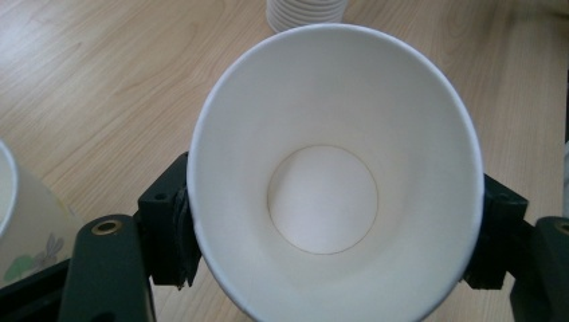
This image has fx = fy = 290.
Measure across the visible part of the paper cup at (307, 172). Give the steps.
Real size ≈ 7.3 cm
Endpoints: (188, 172), (482, 172)
Size in pixels = 482 − 188 = 294 px
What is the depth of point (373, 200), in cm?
12.1
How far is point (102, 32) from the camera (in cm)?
24.5
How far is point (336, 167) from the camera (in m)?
0.13
